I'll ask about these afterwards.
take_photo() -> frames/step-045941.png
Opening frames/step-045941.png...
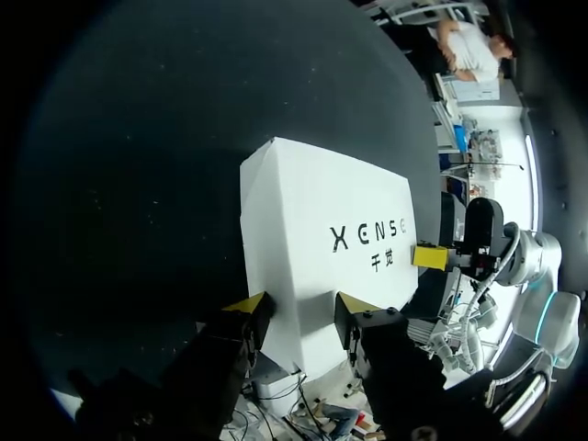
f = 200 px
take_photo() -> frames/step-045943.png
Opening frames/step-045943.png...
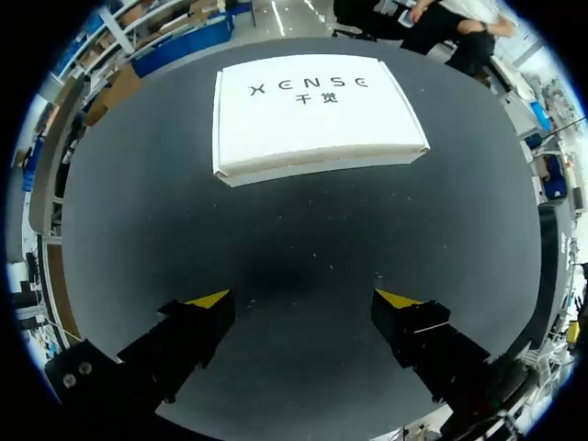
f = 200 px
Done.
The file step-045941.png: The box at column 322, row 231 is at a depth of 0.116 metres.
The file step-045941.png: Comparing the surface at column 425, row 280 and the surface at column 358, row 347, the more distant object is the surface at column 425, row 280.
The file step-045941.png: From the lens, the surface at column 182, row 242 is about 0.104 metres away.
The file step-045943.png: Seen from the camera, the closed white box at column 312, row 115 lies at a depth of 0.150 metres.
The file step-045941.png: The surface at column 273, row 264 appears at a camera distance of 0.110 metres.
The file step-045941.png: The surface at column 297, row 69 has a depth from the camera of 0.144 metres.
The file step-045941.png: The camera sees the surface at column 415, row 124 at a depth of 0.350 metres.
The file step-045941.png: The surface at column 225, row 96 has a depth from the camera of 0.109 metres.
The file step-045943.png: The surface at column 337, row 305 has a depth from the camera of 0.182 metres.
